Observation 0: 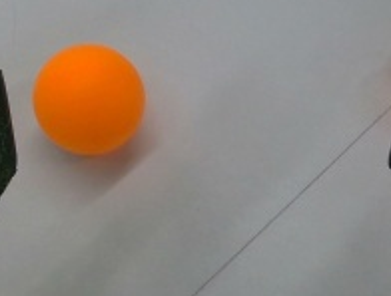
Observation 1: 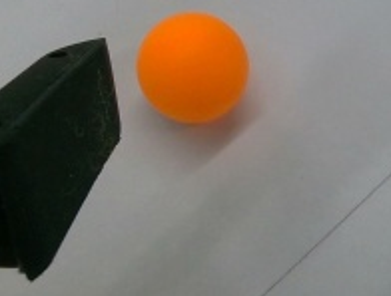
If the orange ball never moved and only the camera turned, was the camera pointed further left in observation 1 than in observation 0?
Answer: Yes
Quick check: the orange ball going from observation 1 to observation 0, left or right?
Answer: Left
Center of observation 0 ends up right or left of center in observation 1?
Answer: Right
